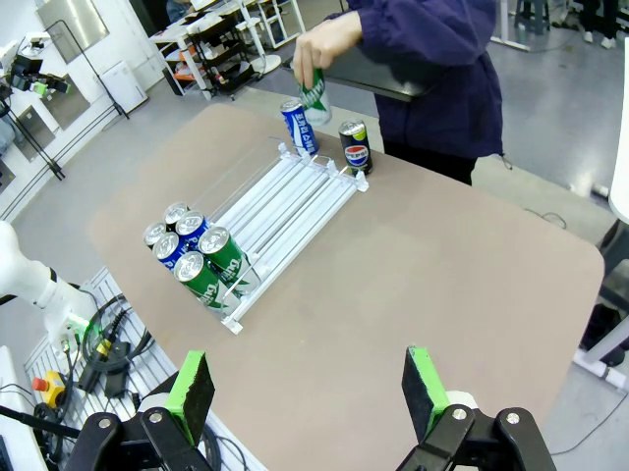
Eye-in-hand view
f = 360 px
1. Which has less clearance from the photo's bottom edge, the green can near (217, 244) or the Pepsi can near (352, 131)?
The green can.
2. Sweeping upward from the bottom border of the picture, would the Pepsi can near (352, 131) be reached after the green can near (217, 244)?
Yes.
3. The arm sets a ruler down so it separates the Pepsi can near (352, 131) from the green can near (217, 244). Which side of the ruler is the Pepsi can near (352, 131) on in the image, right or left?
Right.
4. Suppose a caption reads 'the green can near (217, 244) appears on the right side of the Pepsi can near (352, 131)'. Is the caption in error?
Yes.
